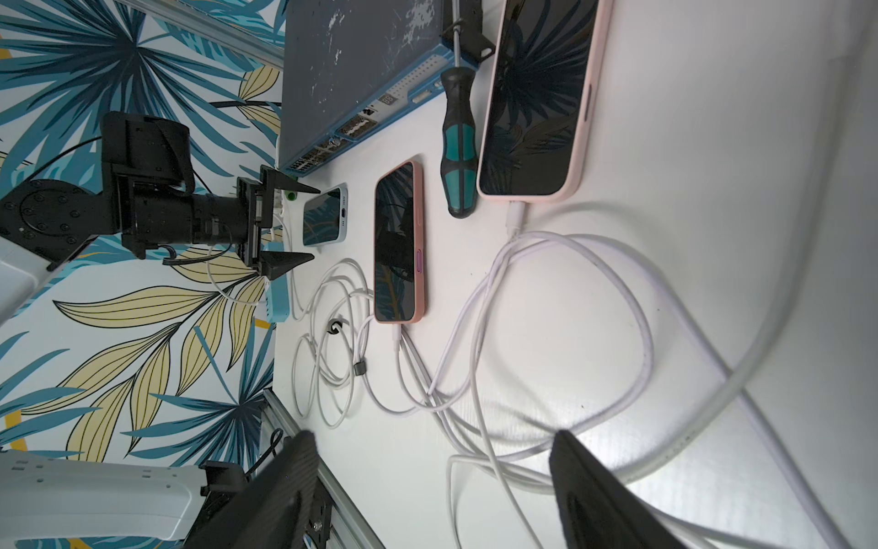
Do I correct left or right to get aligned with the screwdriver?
right
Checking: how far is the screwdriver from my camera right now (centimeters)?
23.0
